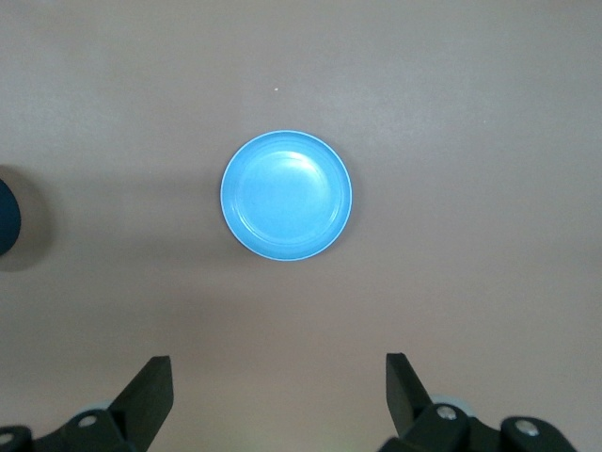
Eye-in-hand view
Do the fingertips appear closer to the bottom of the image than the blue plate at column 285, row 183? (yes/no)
Yes

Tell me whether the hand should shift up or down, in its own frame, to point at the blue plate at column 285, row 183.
Up

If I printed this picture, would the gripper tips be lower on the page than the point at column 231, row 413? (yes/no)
No

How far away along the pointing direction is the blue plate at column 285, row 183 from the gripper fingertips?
40.6 centimeters

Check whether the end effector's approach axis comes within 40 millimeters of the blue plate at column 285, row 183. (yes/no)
No

